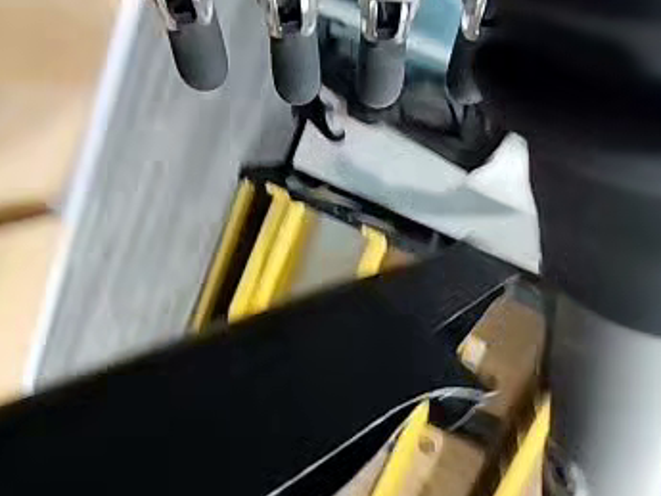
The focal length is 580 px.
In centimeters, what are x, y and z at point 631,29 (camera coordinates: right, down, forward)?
(3.3, -2.4, 6.1)

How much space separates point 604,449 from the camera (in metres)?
0.121

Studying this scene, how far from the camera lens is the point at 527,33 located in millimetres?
76

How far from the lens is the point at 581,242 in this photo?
8.7cm

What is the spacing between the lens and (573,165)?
7.7 cm

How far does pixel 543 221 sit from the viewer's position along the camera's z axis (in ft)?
0.310

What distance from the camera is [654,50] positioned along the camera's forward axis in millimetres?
61

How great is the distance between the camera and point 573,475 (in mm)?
139

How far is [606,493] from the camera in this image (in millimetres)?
133

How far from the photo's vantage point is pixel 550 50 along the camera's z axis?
0.074 meters
